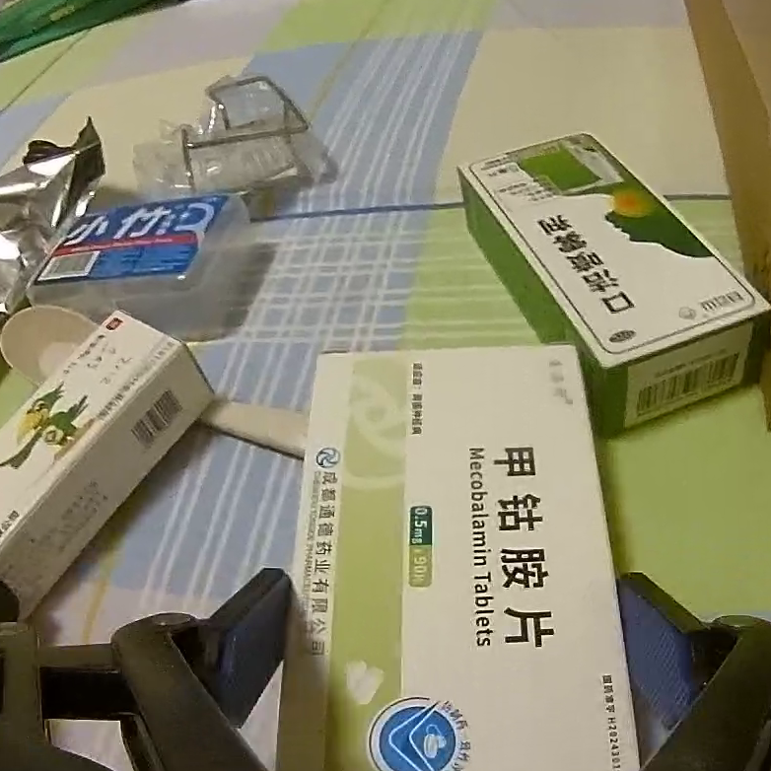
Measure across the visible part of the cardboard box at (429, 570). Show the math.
Actual span: about 6.0 cm
Endpoints: (294, 569), (613, 572)
Span in the image = sqrt((613 - 294)^2 + (572 - 569)^2) = 319 px
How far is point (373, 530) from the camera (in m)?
0.141
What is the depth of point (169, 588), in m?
0.191
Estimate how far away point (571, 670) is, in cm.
12.0
